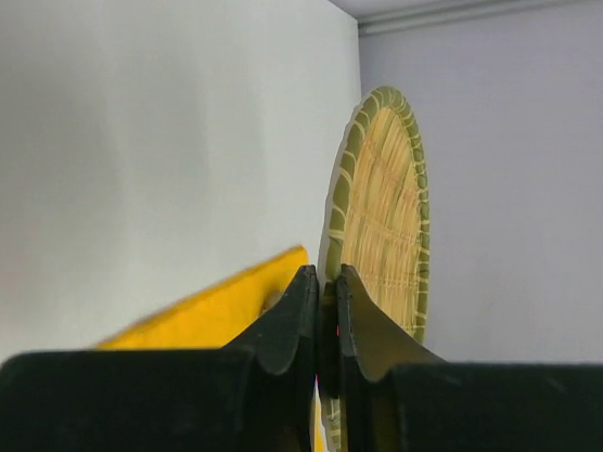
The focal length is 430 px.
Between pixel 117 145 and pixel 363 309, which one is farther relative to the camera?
pixel 117 145

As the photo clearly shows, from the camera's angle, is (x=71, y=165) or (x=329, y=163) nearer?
(x=71, y=165)

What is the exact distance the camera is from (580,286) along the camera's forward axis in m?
0.694

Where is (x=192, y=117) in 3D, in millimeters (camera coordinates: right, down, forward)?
(-91, -91, 360)

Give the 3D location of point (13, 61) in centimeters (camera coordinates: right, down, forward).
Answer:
(-15.5, -8.9, 23.4)

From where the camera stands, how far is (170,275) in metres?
0.341

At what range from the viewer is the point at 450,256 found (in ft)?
2.592

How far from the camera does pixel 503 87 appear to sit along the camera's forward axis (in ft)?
2.254

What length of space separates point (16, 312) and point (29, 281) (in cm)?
1.8

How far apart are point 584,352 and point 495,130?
0.419m

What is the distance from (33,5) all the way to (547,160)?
71.2 centimetres

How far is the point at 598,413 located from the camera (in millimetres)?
29

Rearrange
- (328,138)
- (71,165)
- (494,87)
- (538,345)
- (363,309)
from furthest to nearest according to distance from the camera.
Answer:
1. (538,345)
2. (494,87)
3. (328,138)
4. (71,165)
5. (363,309)

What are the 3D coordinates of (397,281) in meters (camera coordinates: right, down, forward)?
(0.052, 0.030, 0.227)

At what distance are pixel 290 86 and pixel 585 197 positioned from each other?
0.520 m

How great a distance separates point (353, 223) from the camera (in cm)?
17.5

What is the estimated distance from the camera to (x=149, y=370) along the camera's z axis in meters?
0.034

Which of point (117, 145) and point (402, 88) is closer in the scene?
point (117, 145)

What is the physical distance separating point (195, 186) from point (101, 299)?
0.397 ft

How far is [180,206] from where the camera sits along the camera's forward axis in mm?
349

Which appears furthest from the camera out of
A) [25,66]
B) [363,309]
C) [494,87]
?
[494,87]

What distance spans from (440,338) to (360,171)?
2.466ft

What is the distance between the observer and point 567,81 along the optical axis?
0.643 meters
